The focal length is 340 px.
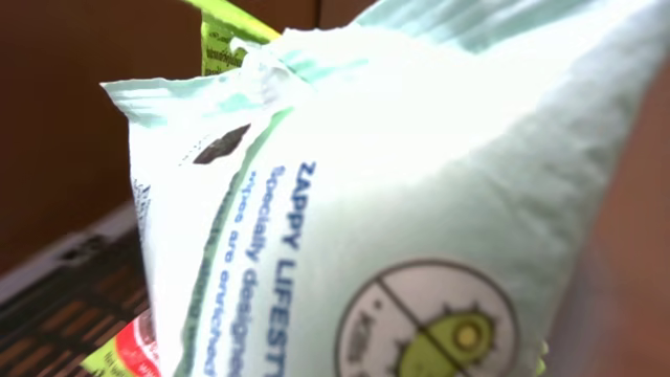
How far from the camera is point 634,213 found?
1.473ft

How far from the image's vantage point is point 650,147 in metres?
0.385

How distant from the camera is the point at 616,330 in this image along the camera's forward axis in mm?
492

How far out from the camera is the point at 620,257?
1.677 ft

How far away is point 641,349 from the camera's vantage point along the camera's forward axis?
0.483m

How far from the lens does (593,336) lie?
0.485m

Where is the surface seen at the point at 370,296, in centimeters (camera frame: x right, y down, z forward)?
(0.6, 1.9, 5.9)

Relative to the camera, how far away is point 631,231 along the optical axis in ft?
1.546

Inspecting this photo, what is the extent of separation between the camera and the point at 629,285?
527 millimetres

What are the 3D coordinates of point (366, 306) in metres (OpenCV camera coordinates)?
(0.005, 0.020, 0.059)

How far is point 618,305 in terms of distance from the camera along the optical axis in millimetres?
510

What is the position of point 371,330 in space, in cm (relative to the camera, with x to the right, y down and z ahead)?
(0.6, 2.4, 5.9)
